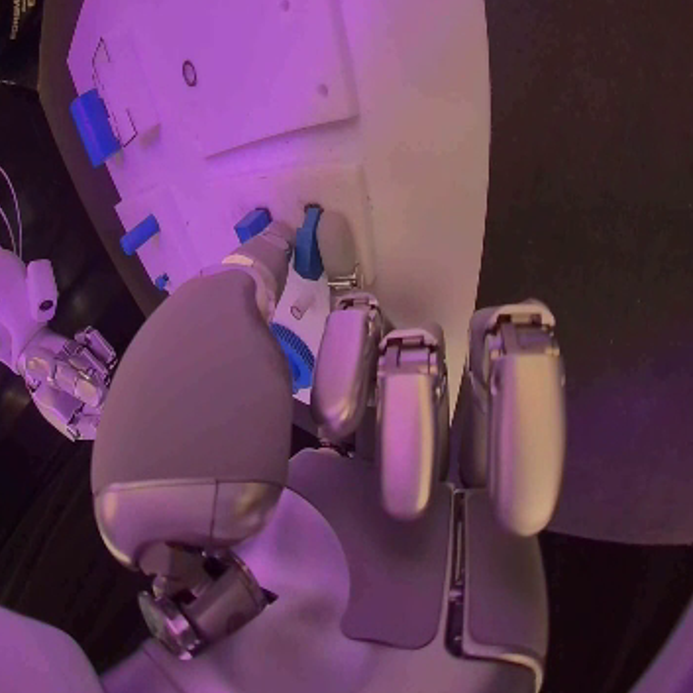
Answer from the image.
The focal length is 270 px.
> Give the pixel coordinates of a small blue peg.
x=309, y=244
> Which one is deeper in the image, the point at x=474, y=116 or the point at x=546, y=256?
It would be the point at x=546, y=256.
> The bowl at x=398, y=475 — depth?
This image doesn't seem to have a bowl in it.
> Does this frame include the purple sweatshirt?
No
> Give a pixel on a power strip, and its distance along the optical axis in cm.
This image doesn't seem to have a power strip in it.
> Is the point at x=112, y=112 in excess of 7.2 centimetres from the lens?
Yes
